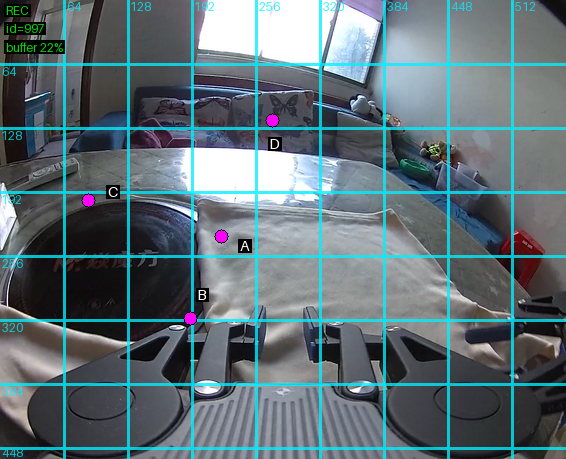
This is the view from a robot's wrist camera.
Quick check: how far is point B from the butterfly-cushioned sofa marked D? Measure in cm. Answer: Approx. 179.8 centimetres.
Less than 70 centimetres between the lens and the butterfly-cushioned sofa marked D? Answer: Nope.
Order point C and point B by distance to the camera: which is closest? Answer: Point B.
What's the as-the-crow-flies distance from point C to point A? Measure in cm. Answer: Approx. 20.8 centimetres.
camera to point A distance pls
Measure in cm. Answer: Approx. 26.4 centimetres.
